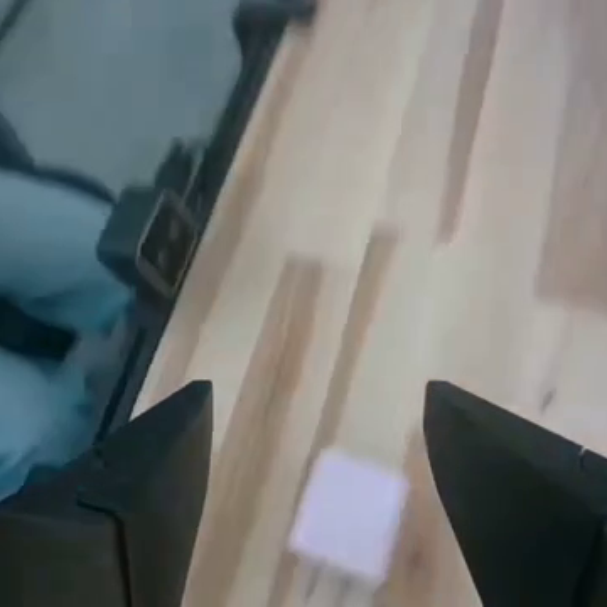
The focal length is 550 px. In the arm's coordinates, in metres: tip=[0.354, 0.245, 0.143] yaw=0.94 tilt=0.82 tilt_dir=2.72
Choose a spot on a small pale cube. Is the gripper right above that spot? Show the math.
Small pale cube: at (343, 537)
Where the gripper would land: (364, 486)
Offset right in the image ≈ -0.010 m
Offset up in the image ≈ -0.021 m
Image right, in the arm's axes = (cos(yaw), sin(yaw)) = (cos(0.94), sin(0.94)) = (0.590, 0.808)
Image up, in the arm's axes = (-sin(yaw), cos(yaw)) = (-0.808, 0.590)
Move = offset right × image right + offset up × image up = -0.010 × (0.590, 0.808) + (-0.021) × (-0.808, 0.590) = (0.011, -0.020) m
Target = tip + move = (0.354, 0.245) + (0.011, -0.020) = (0.365, 0.225) m
Distance to move = √(0.011² + (-0.020)²) = 0.023 m
Lined up (within 0.02 m)? 0.023 ≥ 0.02, so no
